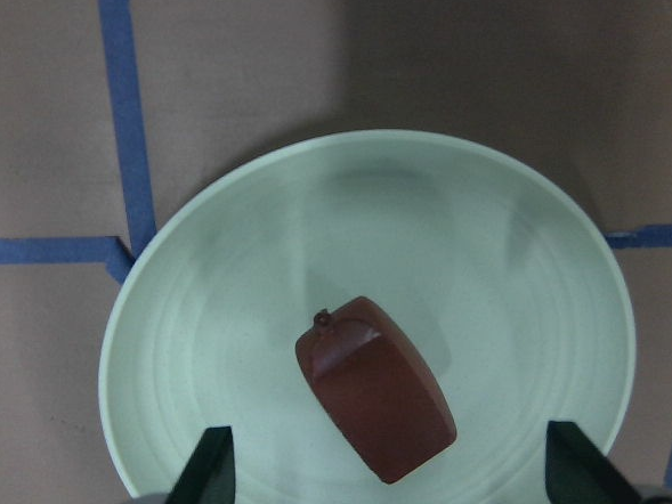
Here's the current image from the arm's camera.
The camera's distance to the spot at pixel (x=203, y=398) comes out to 8.4 inches.
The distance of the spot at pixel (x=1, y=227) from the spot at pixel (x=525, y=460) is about 9.0 inches.
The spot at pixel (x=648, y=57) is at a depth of 7.6 inches.
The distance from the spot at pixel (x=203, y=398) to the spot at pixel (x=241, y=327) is 1.3 inches.
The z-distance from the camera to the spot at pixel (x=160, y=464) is 8.1 inches.
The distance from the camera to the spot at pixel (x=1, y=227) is 7.6 inches.
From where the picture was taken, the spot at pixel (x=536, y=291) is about 8.1 inches away.
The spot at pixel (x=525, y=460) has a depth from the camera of 9.0 inches.
